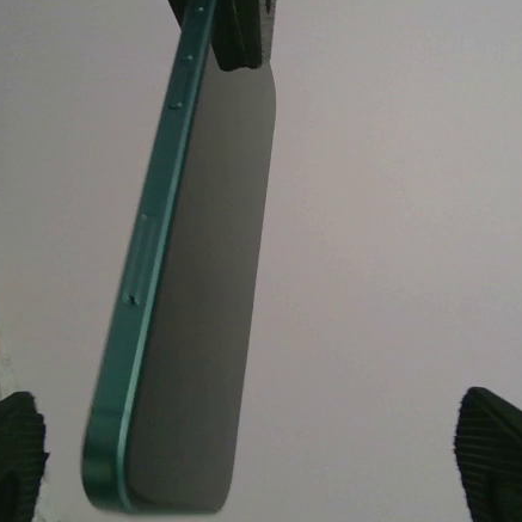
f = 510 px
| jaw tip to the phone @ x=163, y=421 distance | 0.017 m. |
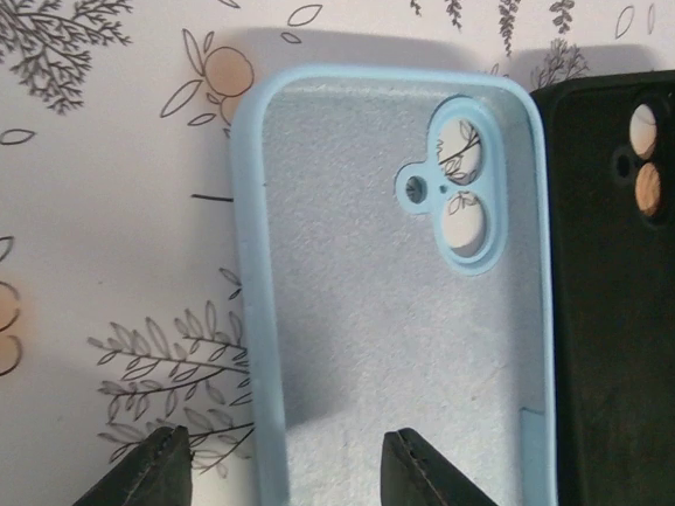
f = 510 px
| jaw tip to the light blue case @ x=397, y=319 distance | 0.043 m. |
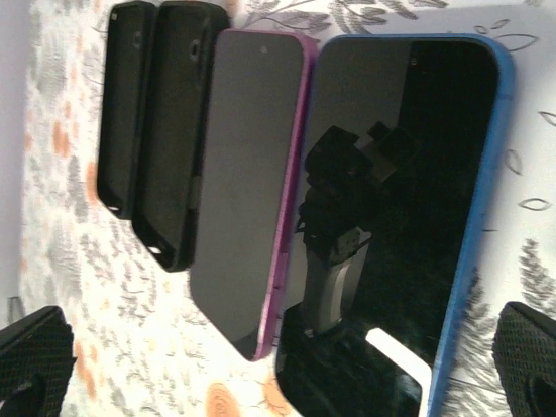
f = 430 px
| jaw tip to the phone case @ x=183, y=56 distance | 0.198 m. |
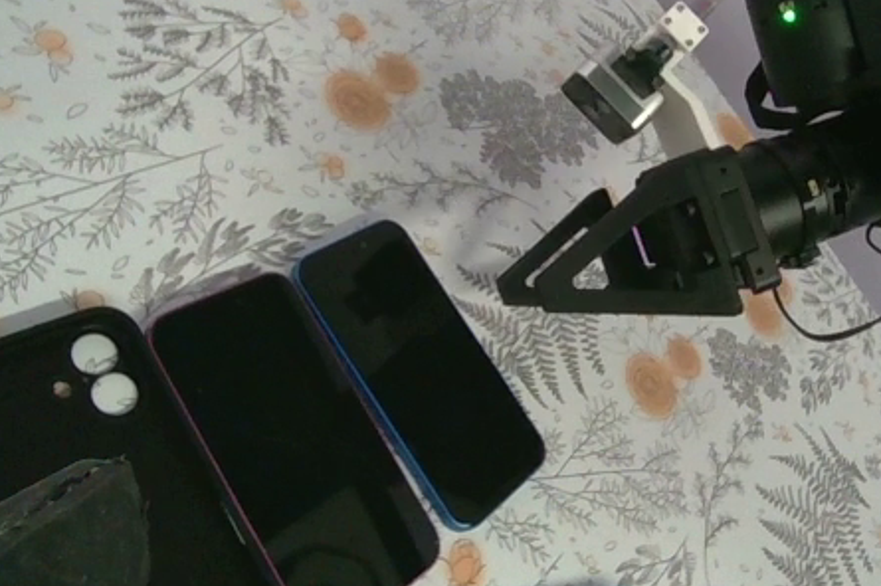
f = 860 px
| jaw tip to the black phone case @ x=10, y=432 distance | 0.276 m. |
